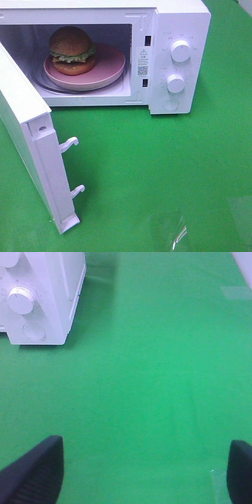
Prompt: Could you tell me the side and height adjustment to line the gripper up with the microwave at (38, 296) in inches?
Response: Needs 6.2 in left and 1.4 in up to point at the microwave at (38, 296).

